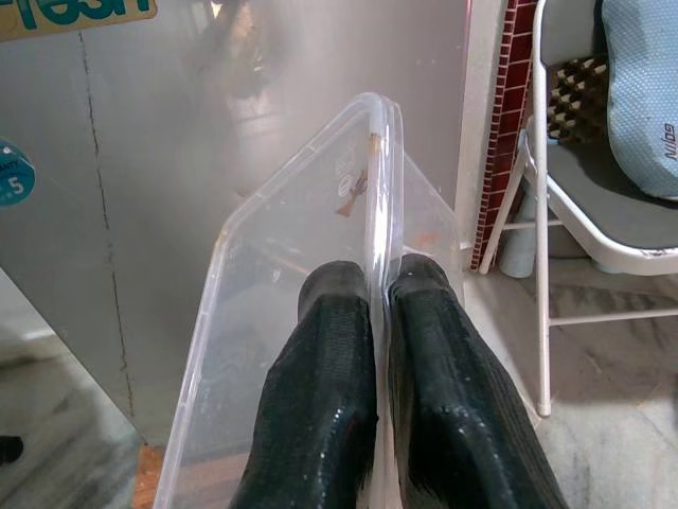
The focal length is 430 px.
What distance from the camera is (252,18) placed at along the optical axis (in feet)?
0.991

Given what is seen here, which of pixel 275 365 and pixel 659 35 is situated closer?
pixel 275 365

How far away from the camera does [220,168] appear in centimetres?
36.7

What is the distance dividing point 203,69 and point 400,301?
0.993 ft

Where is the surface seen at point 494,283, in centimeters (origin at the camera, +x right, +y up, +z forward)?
(40.3, -7.8, 109.5)

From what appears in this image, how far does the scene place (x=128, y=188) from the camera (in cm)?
36.3

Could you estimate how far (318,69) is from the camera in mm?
333

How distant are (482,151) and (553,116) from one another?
0.494 feet

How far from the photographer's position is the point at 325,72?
0.336 m

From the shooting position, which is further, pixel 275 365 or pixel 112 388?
pixel 112 388

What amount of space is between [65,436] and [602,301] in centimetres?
124.9

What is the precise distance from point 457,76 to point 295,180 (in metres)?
0.257

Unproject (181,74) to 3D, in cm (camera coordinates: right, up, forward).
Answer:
(-11.5, 13.3, 31.6)

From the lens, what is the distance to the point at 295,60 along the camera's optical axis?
12.84 inches

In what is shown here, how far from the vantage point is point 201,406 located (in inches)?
6.26

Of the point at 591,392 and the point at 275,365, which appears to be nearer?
the point at 275,365

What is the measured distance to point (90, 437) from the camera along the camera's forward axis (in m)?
0.911

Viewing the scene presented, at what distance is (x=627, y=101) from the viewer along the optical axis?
654mm

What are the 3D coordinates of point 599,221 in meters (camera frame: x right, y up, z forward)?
(0.396, 0.049, 0.641)

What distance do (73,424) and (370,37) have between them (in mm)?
1017

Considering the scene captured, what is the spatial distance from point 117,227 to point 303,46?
0.743 feet

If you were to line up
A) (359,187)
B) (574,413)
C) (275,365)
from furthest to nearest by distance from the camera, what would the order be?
(574,413), (359,187), (275,365)

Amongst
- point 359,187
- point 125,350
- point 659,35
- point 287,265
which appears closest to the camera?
point 359,187
